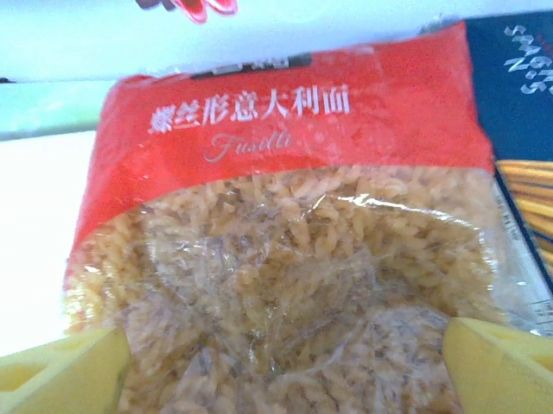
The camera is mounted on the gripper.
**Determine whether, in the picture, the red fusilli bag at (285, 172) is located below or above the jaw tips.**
above

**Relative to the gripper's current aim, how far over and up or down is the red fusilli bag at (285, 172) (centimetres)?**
0.0 right; 3.5 up

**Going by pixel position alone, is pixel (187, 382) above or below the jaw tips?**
below

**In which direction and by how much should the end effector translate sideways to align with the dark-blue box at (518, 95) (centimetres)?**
10.0 right

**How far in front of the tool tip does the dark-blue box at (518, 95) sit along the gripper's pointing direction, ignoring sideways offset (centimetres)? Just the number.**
7.9

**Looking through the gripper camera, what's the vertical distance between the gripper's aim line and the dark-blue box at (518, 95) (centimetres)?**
5.6 up

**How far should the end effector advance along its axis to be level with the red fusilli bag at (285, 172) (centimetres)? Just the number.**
3.9

